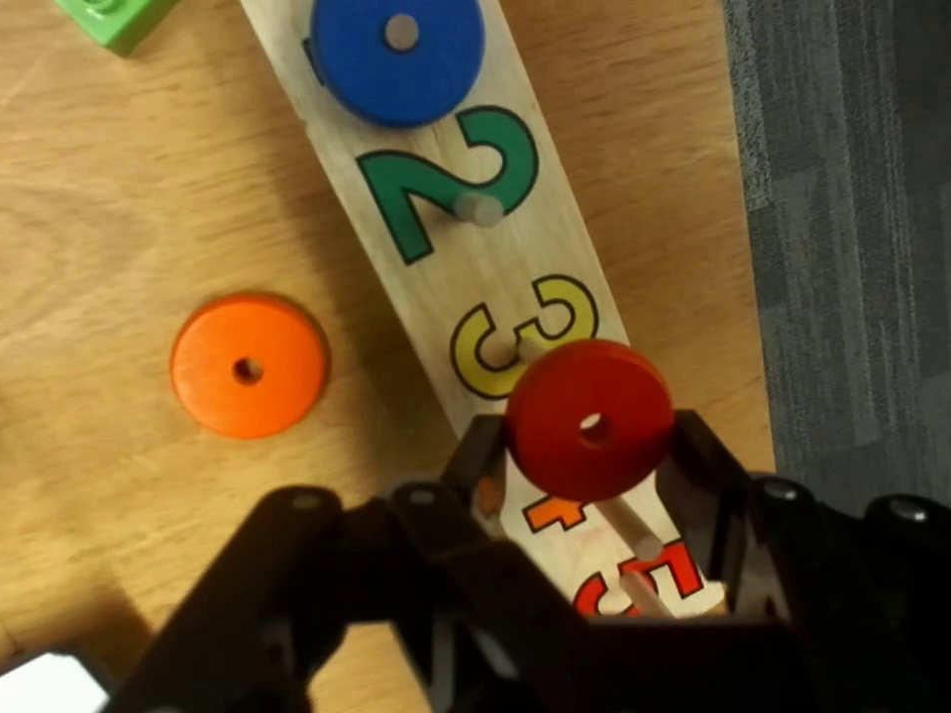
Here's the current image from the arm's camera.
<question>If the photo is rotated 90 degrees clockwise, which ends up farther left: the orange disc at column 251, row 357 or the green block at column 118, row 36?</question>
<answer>The orange disc</answer>
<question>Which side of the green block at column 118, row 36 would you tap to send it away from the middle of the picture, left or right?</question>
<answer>Right</answer>
